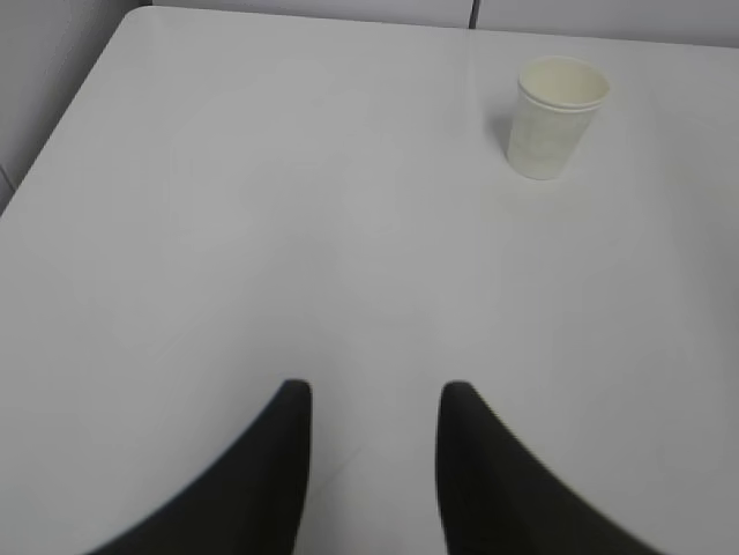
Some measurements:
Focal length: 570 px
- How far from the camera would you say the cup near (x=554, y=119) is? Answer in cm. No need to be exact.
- 46 centimetres
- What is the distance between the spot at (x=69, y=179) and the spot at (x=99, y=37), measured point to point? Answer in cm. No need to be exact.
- 25 centimetres
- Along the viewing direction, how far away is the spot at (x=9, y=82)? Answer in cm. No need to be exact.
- 50 centimetres
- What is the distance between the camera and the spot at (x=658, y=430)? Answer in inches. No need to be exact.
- 14 inches
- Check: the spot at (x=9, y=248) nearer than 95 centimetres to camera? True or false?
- true
